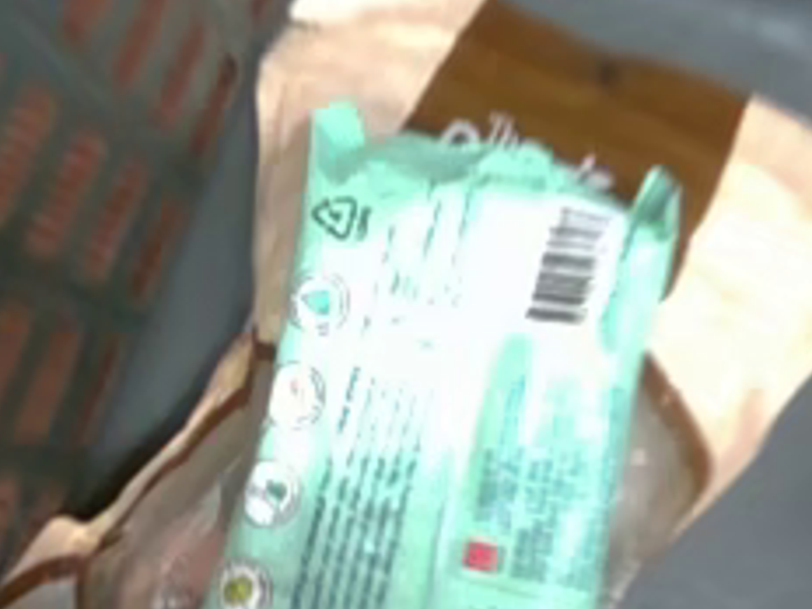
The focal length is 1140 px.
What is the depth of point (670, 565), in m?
0.27
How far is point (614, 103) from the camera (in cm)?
26.6
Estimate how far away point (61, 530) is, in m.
0.25
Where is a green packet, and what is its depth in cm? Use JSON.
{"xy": [421, 530], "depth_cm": 22.0}
